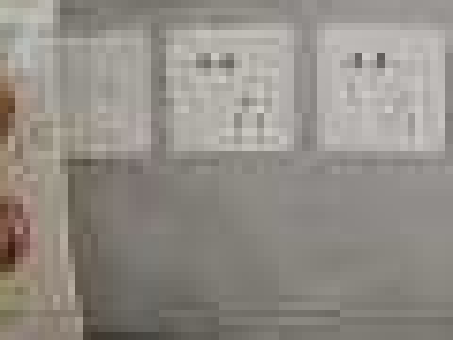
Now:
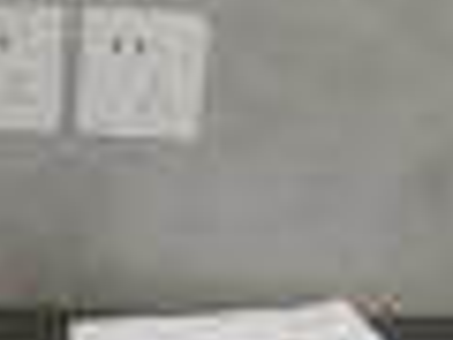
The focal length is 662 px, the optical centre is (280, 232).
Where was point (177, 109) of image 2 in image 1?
out of view
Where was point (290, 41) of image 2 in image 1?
out of view
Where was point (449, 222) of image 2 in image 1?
out of view
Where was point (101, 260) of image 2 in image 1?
out of view
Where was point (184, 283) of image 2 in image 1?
out of view
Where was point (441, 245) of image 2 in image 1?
out of view
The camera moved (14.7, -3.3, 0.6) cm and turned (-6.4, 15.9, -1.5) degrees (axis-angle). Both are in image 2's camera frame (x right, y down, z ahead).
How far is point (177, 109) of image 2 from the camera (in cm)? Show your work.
Match in image 1: out of view, so can't triangulate
Depth: about 46.4 cm
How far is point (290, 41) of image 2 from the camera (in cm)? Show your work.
Match in image 1: out of view, so can't triangulate
Depth: about 46.6 cm
